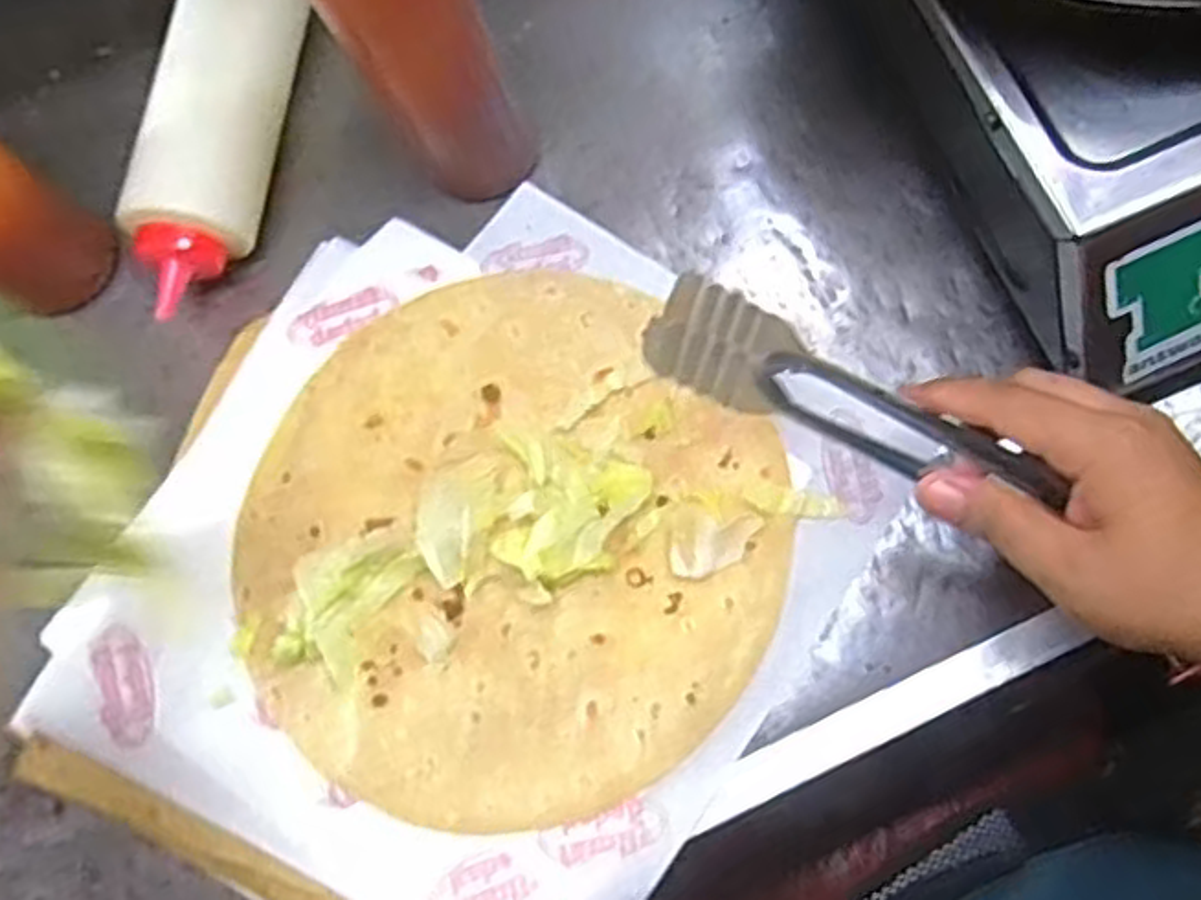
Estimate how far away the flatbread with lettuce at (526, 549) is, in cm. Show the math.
Endpoints: (238, 511), (821, 511)
True span ≈ 26.0 cm
Span in the image = 821 − 238 = 583 px
Focal length ≈ 1060 px
Distance = focal length × true span / span in the image = 1060 × 26.0 / 583 = 47.3 cm
